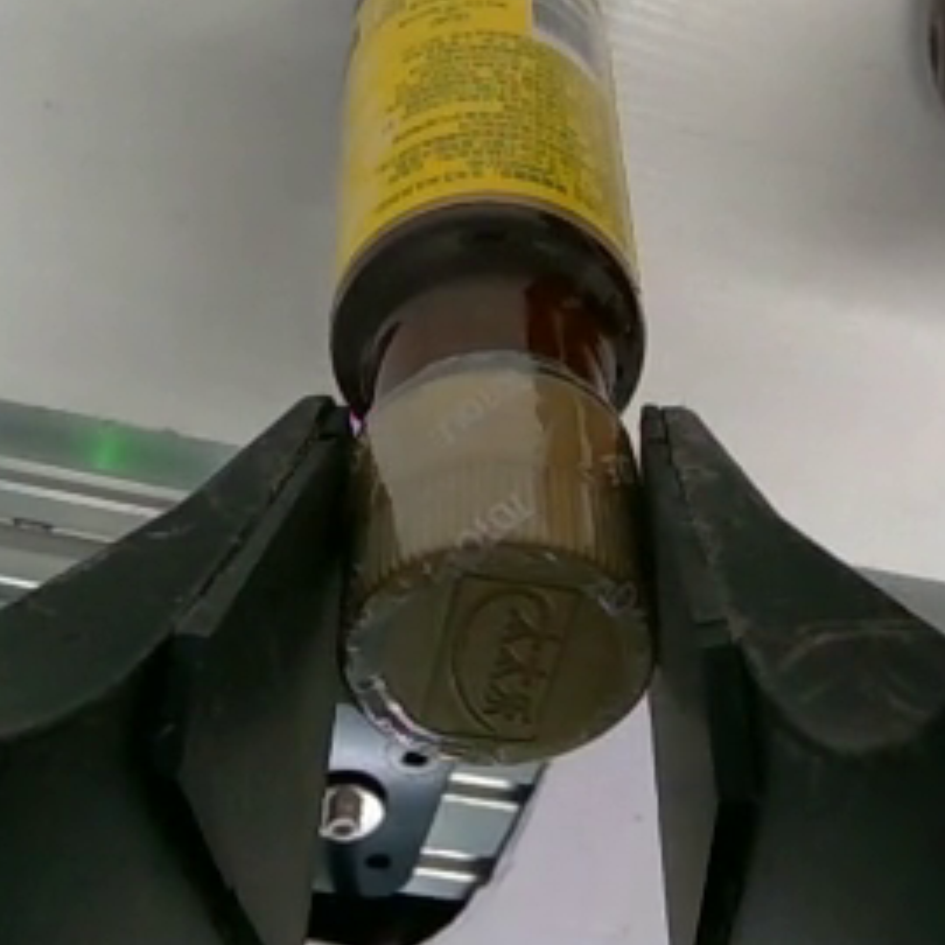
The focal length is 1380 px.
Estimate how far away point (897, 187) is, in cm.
26.8
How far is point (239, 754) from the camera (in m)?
0.09
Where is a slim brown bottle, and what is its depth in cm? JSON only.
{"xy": [484, 302], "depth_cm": 14.5}
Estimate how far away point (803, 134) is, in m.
0.26
